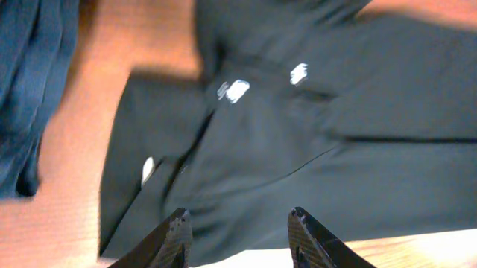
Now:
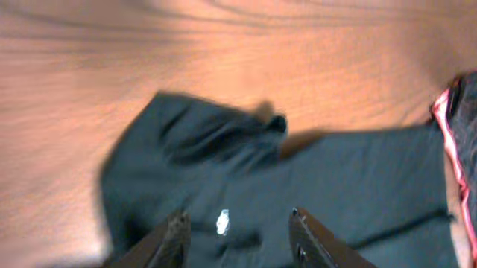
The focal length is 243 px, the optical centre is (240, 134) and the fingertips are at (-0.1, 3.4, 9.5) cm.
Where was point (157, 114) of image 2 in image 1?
out of view
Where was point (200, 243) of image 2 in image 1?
[274, 82]
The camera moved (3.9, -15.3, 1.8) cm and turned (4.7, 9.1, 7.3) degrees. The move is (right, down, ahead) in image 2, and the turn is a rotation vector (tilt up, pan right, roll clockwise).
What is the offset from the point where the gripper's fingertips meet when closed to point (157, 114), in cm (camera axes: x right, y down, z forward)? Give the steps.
Same point in image 1: out of view, so can't triangulate
Depth ≈ 25.7 cm
Right of the camera = (x − centre x) × depth / focal length = (157 − 240) × 25.7 / 243 = -8.8 cm
Down from the camera = (y − centre y) × depth / focal length = (114 − 134) × 25.7 / 243 = -2.1 cm
Offset = (right, down, depth) − fingertips = (-8.8, -2.1, 25.7) − (-0.1, 3.4, 9.5) = (-8.7, -5.5, 16.2) cm
Between the fingers? no
